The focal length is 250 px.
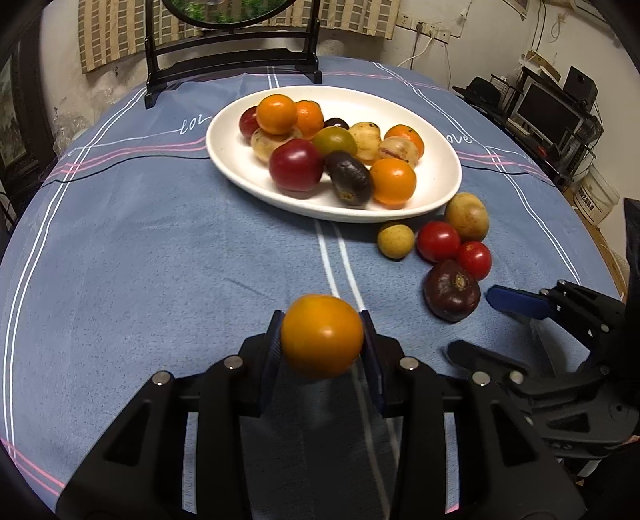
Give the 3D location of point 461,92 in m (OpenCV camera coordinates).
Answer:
(0.771, -0.880, 0.959)

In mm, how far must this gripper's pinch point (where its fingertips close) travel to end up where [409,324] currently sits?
59

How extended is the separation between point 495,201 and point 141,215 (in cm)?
36.9

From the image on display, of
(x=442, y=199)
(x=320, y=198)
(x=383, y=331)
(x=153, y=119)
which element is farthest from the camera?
(x=153, y=119)

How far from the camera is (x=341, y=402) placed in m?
0.112

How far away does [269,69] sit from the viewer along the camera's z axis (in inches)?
17.51

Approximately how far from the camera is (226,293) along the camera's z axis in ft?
0.461

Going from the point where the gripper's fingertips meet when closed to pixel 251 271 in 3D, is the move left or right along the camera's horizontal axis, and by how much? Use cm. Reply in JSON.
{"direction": "left", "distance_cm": 4.3}

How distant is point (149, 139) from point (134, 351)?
0.261 metres

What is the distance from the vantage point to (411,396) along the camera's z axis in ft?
0.203

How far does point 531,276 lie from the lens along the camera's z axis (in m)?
0.176

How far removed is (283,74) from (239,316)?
526 mm

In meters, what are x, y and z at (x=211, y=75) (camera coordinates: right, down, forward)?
(-0.238, -0.390, 0.396)

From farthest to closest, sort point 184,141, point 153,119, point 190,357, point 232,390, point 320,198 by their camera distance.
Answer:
point 153,119 → point 184,141 → point 320,198 → point 190,357 → point 232,390

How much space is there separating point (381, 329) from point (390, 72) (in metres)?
0.646

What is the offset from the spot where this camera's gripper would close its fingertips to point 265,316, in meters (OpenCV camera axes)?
(-0.031, 0.001, 0.005)

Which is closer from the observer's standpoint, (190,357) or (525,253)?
(190,357)

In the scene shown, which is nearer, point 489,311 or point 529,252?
point 489,311

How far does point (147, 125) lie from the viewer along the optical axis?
26.2 cm

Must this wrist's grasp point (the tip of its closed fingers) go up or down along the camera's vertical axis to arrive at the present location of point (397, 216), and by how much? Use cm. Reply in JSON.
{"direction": "up", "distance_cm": 5.9}

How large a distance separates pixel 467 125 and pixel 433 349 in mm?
443

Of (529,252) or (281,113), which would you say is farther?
(529,252)

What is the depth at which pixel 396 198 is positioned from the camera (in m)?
0.176

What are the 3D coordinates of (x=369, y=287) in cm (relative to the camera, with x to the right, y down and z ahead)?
(3.2, 2.1, 15.5)

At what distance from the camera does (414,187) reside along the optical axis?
0.580 feet

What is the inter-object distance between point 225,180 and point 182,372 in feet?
0.506

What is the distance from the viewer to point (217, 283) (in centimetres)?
14.3
